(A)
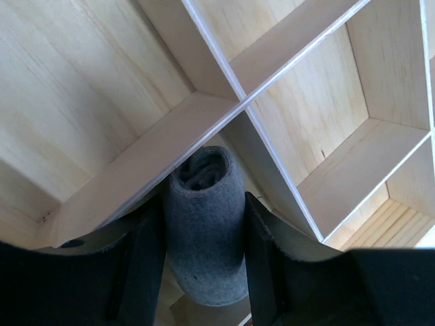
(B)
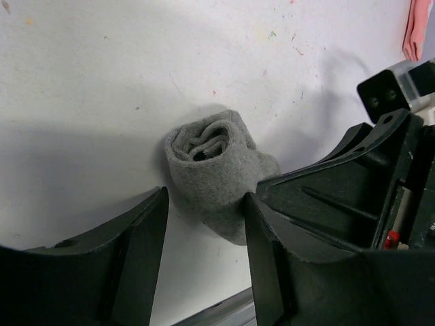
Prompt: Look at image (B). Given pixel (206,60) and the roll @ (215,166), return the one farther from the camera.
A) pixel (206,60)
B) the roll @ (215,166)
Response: A

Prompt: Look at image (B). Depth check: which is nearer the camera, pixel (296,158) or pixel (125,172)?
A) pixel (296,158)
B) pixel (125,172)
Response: B

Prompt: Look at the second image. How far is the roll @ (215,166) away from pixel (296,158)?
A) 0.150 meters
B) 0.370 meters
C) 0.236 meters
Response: A

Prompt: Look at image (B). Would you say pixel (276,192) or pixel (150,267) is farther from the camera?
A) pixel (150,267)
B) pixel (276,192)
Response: B

